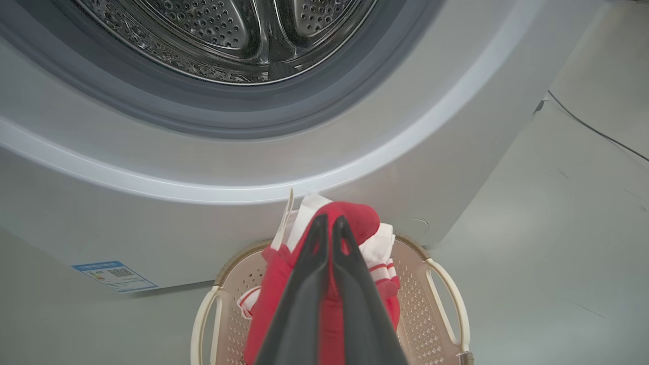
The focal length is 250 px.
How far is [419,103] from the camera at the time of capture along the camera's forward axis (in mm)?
242

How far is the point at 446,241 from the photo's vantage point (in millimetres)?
485

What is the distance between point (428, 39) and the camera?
0.199 metres

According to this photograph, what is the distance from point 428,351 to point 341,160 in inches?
9.76

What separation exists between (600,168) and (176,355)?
3.398ft

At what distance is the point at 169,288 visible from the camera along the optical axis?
1.380ft

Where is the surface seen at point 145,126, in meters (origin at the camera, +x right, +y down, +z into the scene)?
(-0.159, -0.050, 0.222)

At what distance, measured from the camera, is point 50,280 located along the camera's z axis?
0.423 m

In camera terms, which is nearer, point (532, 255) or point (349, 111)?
point (349, 111)

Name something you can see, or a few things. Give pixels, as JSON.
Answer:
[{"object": "steel drum", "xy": [228, 29]}]

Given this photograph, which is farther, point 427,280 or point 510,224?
point 510,224

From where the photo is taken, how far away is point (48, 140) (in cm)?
20.7

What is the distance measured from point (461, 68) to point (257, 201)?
24.5 centimetres

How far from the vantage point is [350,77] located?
8.40 inches

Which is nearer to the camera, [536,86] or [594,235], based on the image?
[536,86]

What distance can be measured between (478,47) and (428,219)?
265 mm

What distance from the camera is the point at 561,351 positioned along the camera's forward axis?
14.28 inches

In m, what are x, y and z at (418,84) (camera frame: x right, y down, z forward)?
(0.086, -0.089, 0.227)
